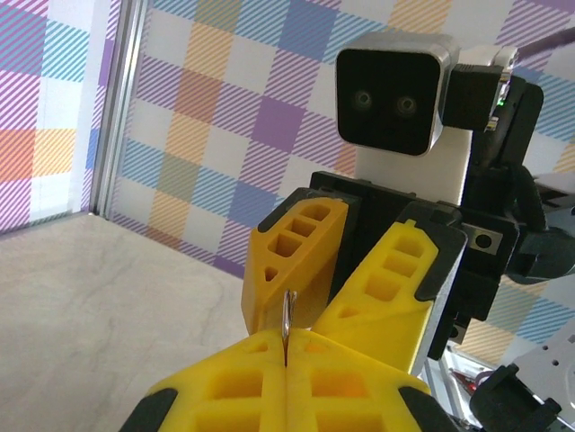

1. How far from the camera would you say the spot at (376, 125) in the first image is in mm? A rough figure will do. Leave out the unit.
149
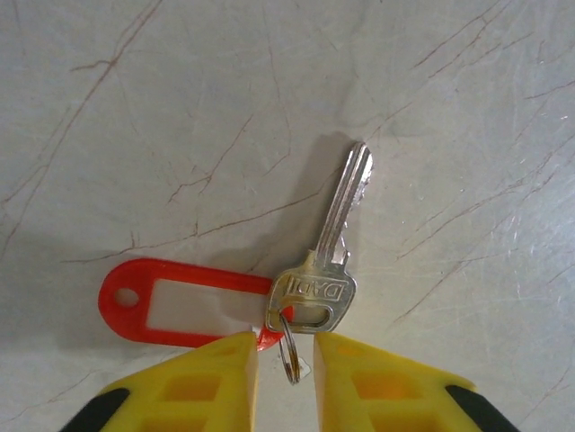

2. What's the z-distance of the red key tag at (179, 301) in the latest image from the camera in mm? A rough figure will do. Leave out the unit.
89
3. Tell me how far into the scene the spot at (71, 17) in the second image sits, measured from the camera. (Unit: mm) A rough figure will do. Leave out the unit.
64
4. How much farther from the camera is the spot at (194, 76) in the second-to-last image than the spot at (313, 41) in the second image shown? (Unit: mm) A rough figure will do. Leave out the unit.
631
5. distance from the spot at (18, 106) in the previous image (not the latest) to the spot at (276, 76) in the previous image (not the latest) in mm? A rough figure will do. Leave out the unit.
433
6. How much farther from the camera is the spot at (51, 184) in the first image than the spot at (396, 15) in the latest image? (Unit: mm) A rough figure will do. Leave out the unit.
597
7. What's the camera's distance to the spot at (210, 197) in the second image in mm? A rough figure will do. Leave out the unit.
81
